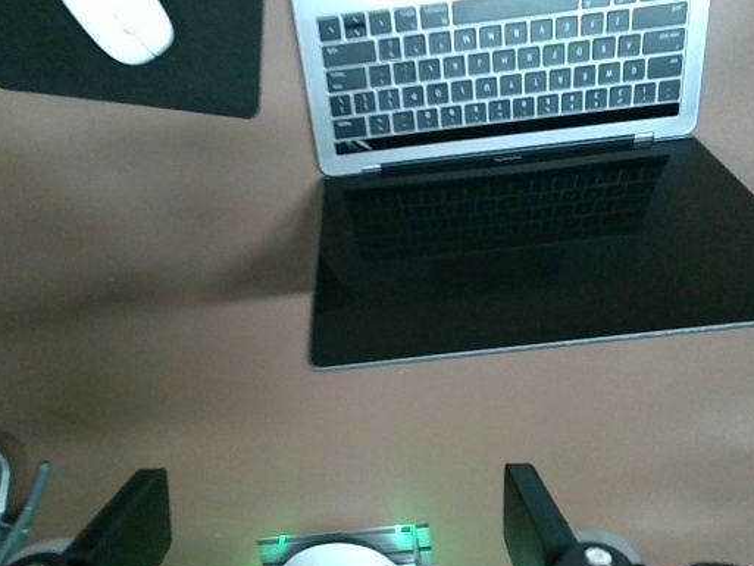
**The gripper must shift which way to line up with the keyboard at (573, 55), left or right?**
With the gripper as reference, the keyboard at (573, 55) sits to the right.

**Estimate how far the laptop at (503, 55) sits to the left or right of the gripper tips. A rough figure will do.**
The left-right offset of the laptop at (503, 55) with respect to the end effector is 11 cm right.

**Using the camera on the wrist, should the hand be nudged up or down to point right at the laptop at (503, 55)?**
For pointing at the laptop at (503, 55), the required shift in the wrist image is up.

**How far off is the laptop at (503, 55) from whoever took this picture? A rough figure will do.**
The z-distance from the camera to the laptop at (503, 55) is 43 cm.

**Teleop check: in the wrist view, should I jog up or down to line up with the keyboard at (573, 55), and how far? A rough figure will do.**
In the gripper frame, the vertical correction needed to align with the keyboard at (573, 55) is 20 cm up.

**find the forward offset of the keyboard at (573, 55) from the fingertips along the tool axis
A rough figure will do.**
The forward distance from the fingertips along the gripper's axis to the keyboard at (573, 55) is 29 cm.

